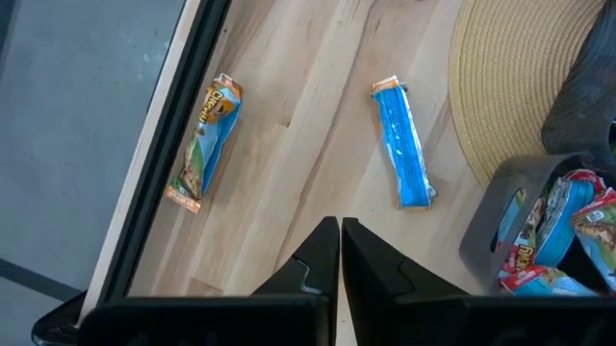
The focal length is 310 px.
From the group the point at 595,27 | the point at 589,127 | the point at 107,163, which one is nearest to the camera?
the point at 589,127

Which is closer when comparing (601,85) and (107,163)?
(601,85)

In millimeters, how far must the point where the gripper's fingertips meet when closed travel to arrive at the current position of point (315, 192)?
207

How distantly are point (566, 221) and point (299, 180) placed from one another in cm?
23.9

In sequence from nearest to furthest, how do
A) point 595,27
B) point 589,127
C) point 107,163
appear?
1. point 589,127
2. point 595,27
3. point 107,163

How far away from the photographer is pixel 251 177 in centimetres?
31.7

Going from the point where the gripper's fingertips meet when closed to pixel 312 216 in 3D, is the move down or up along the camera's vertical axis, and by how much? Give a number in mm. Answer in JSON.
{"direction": "down", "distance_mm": 23}

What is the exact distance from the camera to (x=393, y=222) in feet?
1.04

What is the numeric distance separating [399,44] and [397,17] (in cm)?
2.5

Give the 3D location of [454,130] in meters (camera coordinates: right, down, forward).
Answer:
(0.141, -0.045, 0.304)

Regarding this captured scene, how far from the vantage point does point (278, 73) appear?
306 mm

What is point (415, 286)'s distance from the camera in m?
0.06

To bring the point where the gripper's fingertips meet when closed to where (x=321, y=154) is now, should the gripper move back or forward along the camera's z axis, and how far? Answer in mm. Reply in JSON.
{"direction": "forward", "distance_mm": 202}

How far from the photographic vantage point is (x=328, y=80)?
0.999 ft

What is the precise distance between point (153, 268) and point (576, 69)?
460 mm

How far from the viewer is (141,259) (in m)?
0.33

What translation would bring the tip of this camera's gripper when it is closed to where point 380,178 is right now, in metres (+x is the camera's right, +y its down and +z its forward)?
(0.060, -0.017, 0.202)

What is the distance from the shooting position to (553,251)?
10.89 inches

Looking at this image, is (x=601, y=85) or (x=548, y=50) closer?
(x=601, y=85)

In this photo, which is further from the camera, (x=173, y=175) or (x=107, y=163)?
(x=107, y=163)

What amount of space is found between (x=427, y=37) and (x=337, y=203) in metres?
0.18

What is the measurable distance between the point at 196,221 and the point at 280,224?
0.09m

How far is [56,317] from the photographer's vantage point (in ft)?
1.06

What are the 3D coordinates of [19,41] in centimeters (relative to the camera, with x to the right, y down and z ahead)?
(-109.2, -50.4, 115.9)

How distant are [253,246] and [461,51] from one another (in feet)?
0.93

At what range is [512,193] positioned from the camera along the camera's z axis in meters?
0.27

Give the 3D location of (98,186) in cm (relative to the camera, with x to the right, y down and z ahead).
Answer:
(-82.3, 4.3, 119.8)
